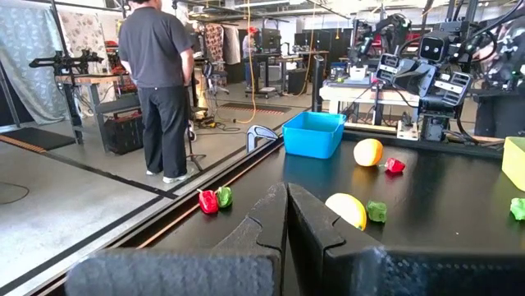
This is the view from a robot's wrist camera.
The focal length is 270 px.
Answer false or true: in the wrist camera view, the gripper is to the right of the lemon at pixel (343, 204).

false

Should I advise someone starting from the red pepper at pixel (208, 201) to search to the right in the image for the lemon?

yes

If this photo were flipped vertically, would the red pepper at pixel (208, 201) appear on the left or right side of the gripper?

left

